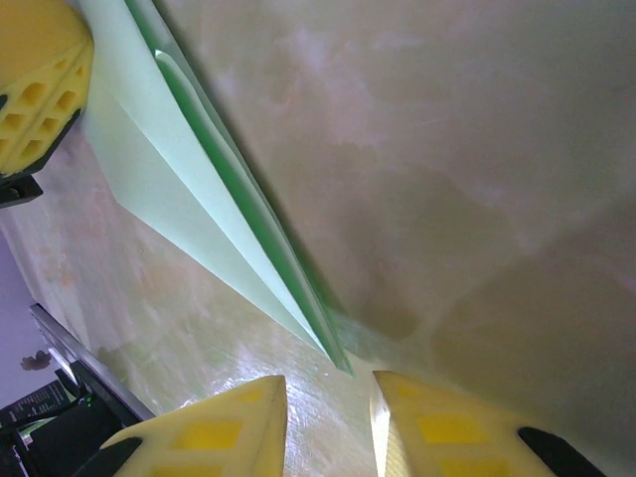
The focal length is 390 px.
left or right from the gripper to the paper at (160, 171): left
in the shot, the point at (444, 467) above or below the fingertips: below
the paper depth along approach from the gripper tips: 64 millimetres
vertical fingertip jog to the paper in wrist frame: 37 millimetres up
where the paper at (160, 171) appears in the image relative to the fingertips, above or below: above
